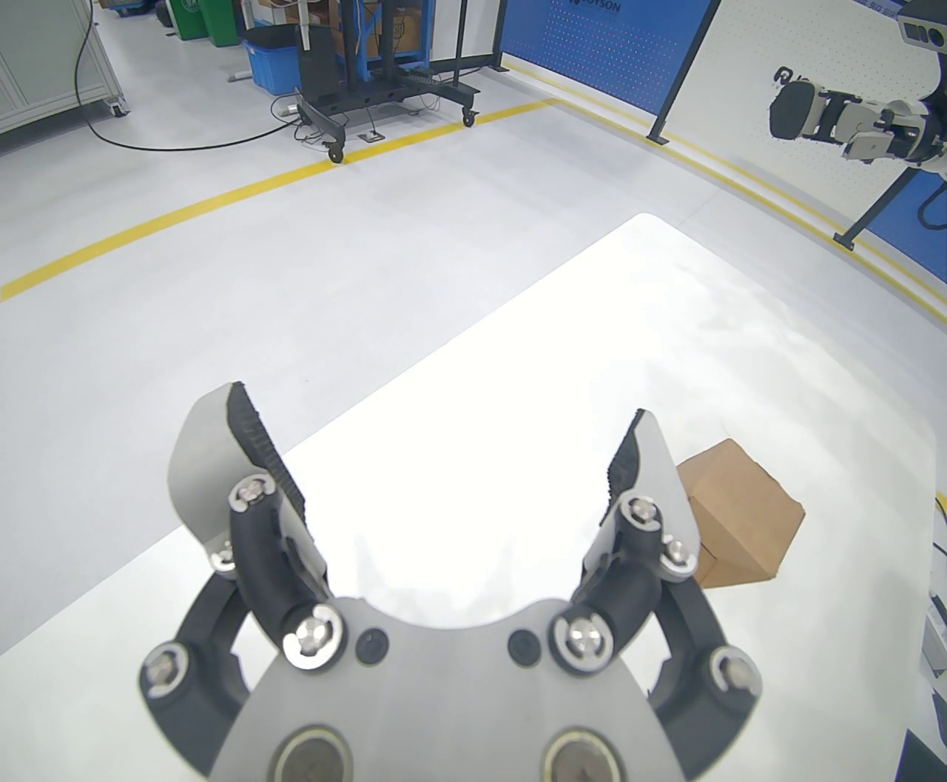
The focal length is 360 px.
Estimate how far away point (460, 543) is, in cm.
29.0
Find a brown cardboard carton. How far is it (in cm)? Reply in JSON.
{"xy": [748, 522], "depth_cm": 25.3}
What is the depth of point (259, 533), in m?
0.075
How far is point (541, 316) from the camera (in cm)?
45.1
